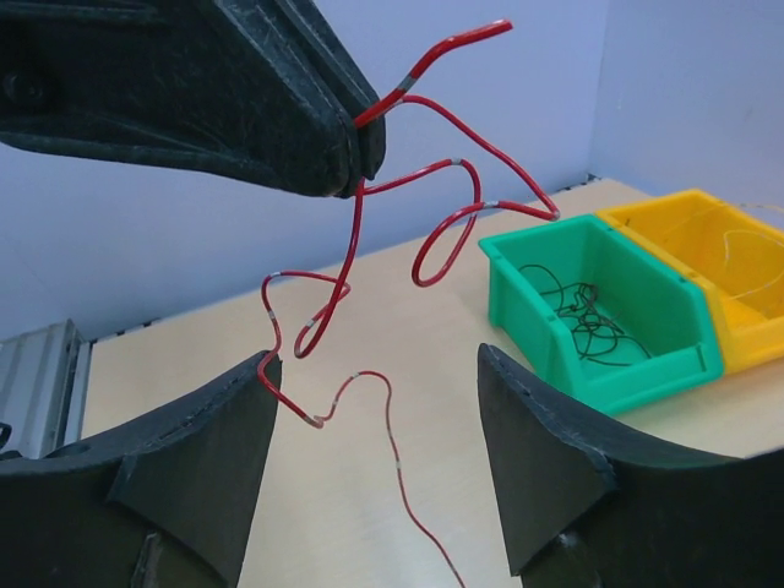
Should the hand be moved left or right to match up with the green plastic bin located at column 684, row 343?
Answer: Right
How far in front of the tool tip does the green plastic bin located at column 684, row 343 sit along the gripper's pointing direction, ignoring sideways offset?
Answer: About 128 mm
What distance lies between the yellow bin located at column 725, row 250 and the tips of the gripper?
Answer: About 445 mm
